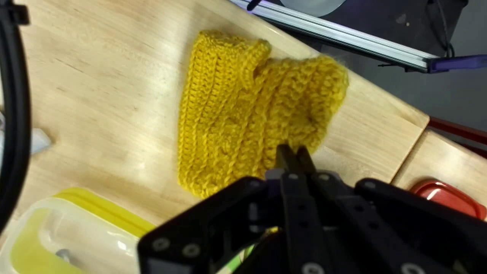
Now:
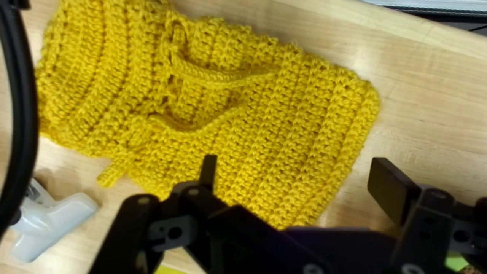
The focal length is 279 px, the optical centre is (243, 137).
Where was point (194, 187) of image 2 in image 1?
on the gripper
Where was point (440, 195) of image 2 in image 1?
on the gripper
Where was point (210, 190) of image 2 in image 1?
on the gripper
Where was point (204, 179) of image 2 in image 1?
on the gripper
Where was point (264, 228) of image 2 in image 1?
on the gripper
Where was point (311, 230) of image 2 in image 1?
on the gripper
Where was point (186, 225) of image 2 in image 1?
on the gripper
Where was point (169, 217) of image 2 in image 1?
on the gripper
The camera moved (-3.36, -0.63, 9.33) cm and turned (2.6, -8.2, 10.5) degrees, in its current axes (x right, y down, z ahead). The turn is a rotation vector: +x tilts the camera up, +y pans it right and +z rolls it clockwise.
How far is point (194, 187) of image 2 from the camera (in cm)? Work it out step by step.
Same point in image 1: it moves with the camera, so can't triangulate
Depth ≈ 11.8 cm
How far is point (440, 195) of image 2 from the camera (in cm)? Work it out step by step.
Same point in image 1: it moves with the camera, so can't triangulate
Depth ≈ 11.4 cm
